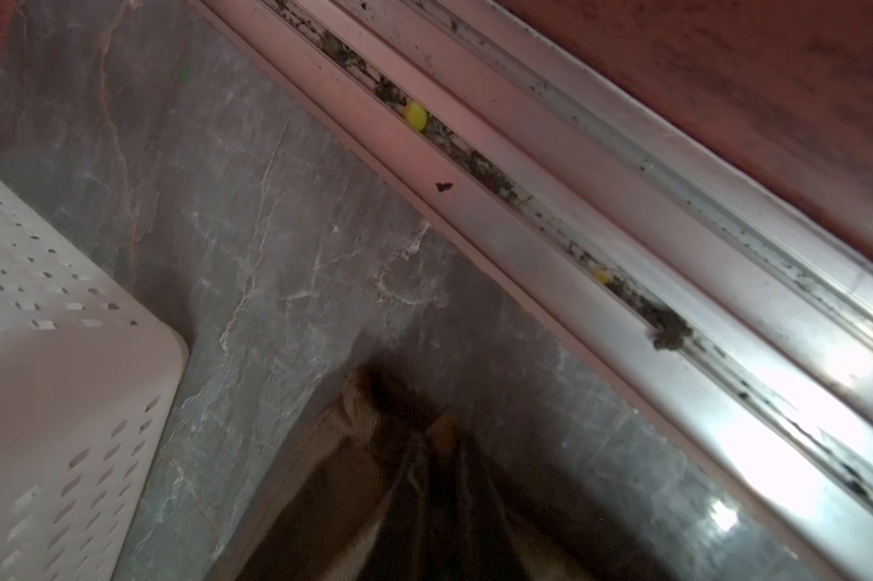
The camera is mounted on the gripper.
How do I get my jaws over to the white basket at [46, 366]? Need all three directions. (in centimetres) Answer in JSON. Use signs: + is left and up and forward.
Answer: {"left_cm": 11.4, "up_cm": 0.8, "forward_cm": 2.3}
